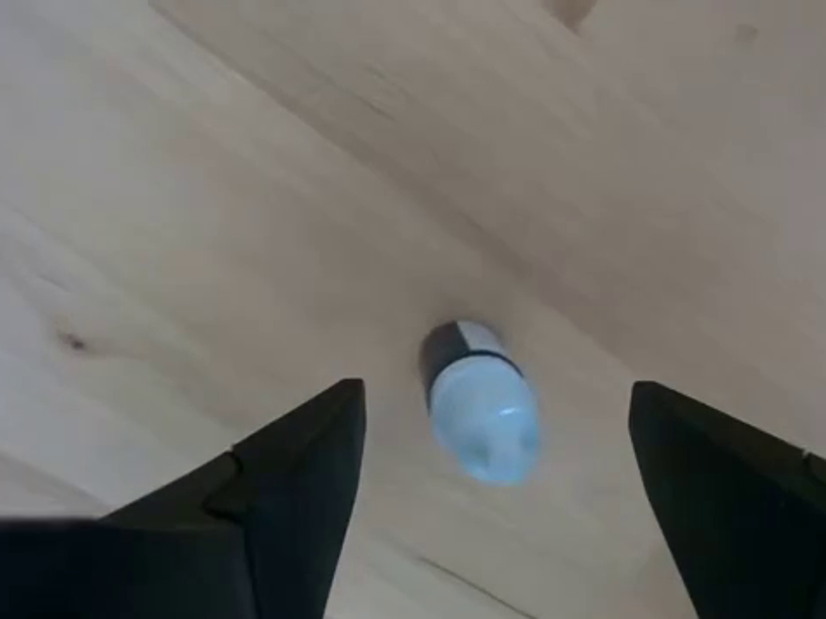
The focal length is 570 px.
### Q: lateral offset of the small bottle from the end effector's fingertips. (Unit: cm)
Left: 0.6 cm

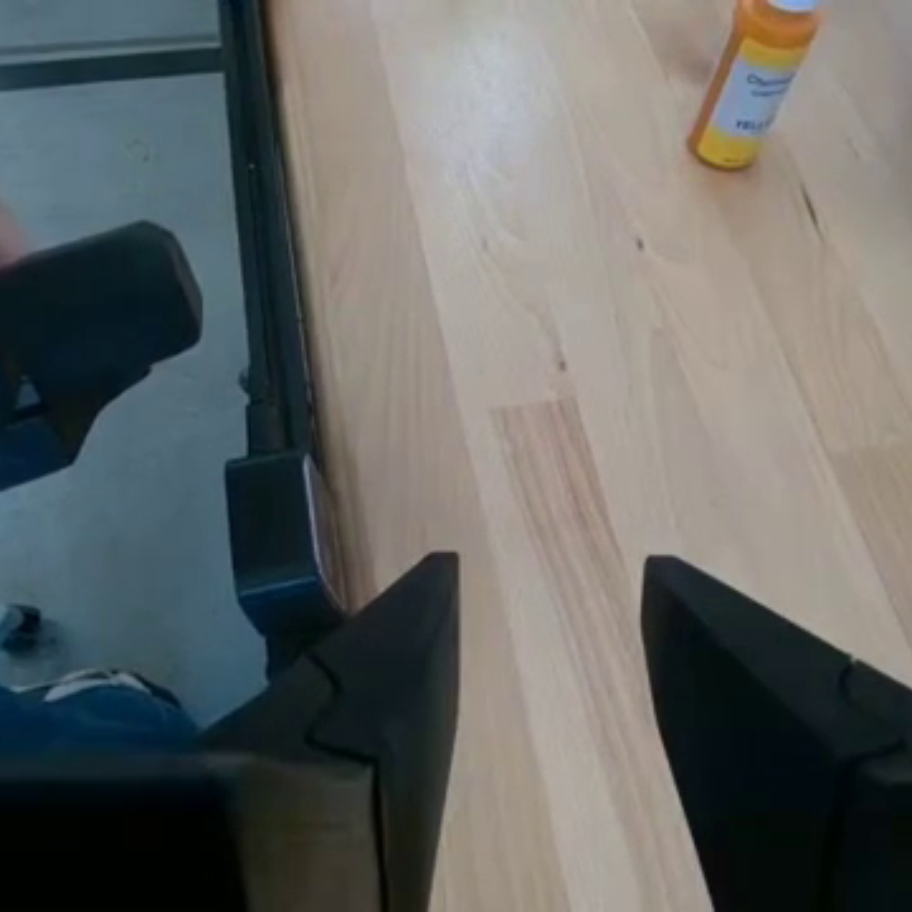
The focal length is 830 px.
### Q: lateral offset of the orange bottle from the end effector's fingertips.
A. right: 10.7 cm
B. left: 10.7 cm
A

